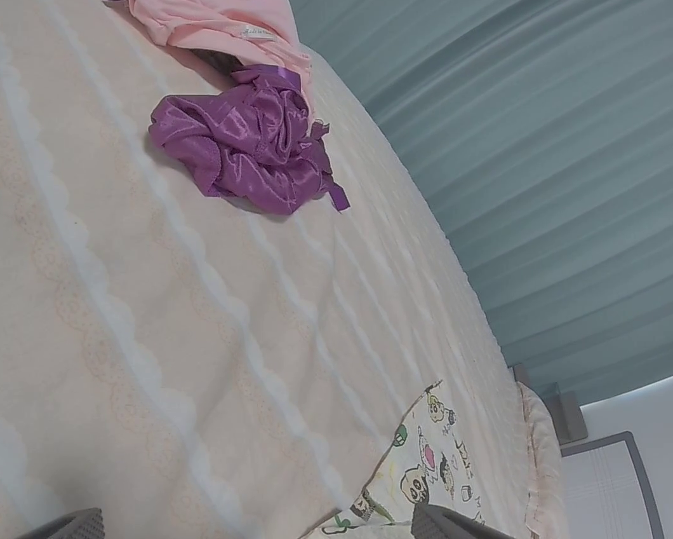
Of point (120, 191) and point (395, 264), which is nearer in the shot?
point (120, 191)

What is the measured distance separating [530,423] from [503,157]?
1.062 m

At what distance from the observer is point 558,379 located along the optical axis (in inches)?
63.96

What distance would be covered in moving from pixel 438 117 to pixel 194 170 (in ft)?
4.712

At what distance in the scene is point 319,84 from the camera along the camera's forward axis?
0.850m

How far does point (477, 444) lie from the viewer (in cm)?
52.2

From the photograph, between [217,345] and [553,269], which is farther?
[553,269]

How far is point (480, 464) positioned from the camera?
0.503 metres

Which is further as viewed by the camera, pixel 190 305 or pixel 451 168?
pixel 451 168

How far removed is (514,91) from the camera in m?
1.307

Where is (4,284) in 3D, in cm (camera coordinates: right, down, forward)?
(-14.4, -0.3, 10.0)

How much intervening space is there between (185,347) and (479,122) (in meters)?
1.565

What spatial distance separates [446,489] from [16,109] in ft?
1.757

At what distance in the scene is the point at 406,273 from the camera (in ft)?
1.859

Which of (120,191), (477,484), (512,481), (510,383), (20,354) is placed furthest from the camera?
(510,383)

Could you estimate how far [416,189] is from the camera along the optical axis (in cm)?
123.9

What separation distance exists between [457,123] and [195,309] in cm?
152.4

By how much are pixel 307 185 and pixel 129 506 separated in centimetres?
32.8

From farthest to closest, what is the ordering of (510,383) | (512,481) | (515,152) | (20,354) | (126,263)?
(515,152) → (510,383) → (512,481) → (126,263) → (20,354)

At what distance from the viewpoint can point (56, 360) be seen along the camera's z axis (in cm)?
10.4

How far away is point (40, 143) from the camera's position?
0.491 ft

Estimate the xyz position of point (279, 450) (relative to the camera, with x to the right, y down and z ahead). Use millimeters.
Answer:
(-32, 112, 182)

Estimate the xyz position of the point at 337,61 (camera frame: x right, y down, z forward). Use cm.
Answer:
(4.3, -97.0, 148.3)
